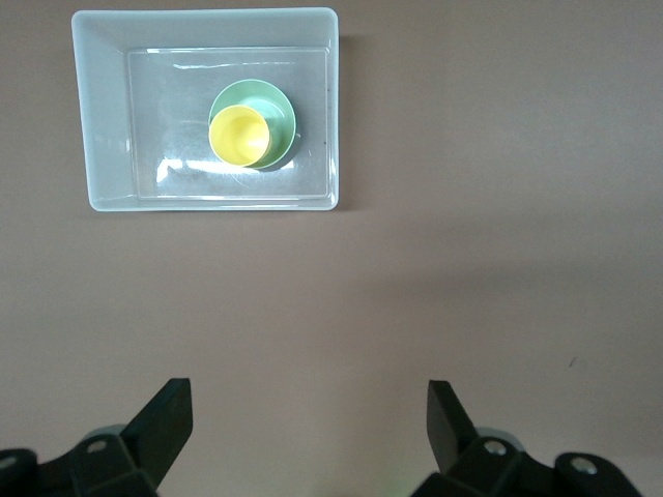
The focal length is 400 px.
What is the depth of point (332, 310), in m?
0.63
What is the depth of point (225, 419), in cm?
66.2
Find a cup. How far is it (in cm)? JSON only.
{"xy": [259, 95], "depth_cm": 57.9}
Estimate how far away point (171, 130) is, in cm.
59.2
